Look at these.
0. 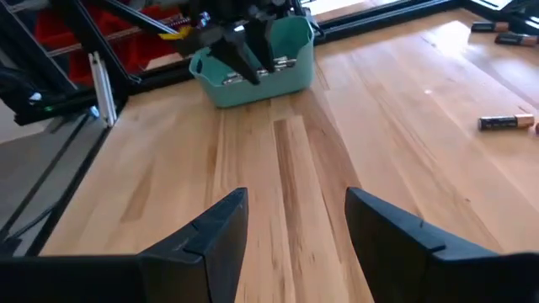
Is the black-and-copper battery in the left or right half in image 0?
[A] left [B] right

B

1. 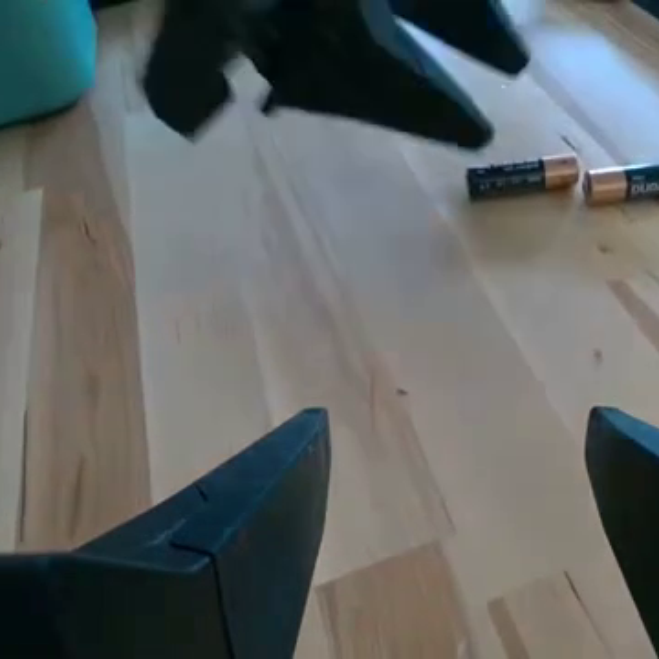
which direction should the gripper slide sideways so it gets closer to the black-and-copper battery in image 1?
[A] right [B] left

A

